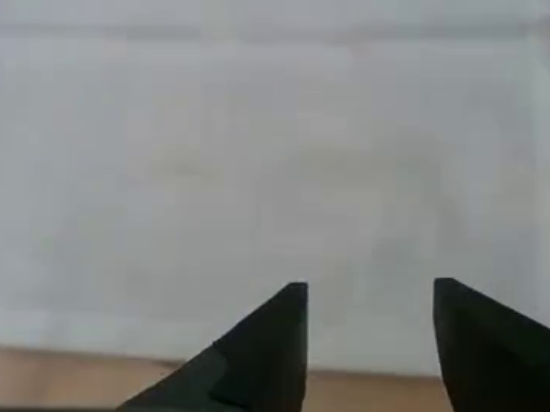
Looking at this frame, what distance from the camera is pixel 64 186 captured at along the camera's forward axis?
0.610ft

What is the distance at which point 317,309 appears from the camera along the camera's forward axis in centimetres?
16.2

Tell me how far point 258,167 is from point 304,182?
17 mm

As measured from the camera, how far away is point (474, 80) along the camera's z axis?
175 mm

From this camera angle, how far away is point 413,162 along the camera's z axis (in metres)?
0.171

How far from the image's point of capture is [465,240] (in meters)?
0.159

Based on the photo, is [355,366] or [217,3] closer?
[355,366]

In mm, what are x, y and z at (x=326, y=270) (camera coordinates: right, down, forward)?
(17, 22, 165)

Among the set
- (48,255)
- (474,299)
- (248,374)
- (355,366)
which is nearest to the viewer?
(248,374)

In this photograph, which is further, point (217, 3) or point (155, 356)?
point (217, 3)

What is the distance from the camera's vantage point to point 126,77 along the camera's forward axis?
19.5cm

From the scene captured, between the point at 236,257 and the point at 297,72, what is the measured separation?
73 millimetres

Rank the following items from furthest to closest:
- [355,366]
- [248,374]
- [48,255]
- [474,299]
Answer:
[48,255] > [355,366] > [474,299] > [248,374]

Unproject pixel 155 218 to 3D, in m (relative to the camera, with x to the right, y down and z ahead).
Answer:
(-0.041, 0.005, 0.178)

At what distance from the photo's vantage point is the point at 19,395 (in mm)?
168

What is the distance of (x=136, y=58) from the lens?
0.645ft

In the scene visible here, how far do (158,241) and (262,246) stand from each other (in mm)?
36

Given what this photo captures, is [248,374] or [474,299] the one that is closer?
[248,374]

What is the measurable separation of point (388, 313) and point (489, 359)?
0.287 ft

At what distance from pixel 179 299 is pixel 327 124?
0.080 m

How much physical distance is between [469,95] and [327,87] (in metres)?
0.052

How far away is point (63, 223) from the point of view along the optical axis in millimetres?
182

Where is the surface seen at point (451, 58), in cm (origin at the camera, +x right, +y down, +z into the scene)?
(6.6, -5.5, 17.9)
